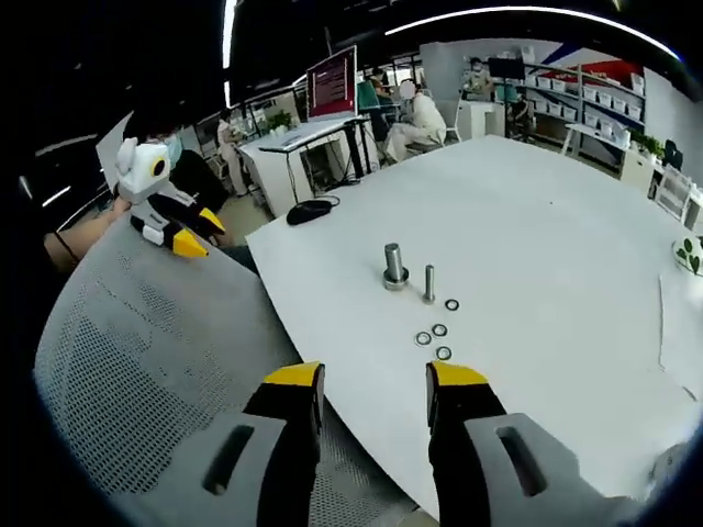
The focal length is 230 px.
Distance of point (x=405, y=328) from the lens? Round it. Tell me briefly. Roughly 27 cm.
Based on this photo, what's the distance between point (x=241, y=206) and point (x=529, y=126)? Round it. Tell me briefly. It comes to 537 cm.
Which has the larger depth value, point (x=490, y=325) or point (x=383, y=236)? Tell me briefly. Point (x=383, y=236), it's more distant.
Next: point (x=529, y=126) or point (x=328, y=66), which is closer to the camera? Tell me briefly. Point (x=328, y=66).
